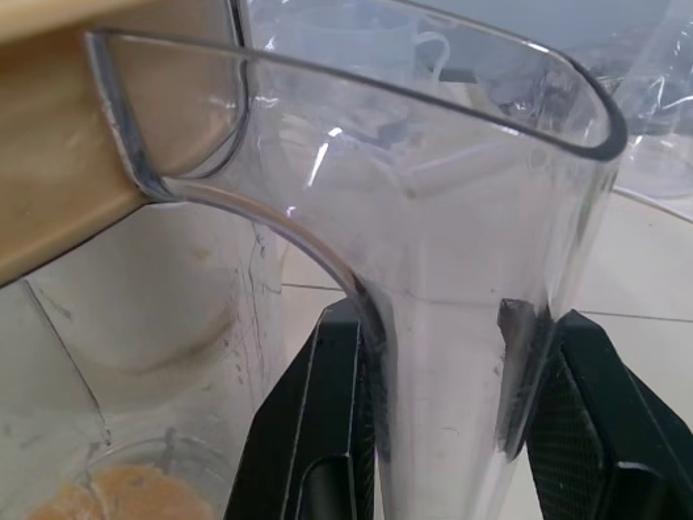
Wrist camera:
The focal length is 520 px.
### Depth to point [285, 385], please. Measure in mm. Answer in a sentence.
Relative to the camera, point [285, 385] sits at a depth of 67 millimetres.

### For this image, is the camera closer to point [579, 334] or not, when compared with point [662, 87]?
yes

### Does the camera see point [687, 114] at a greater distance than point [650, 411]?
yes

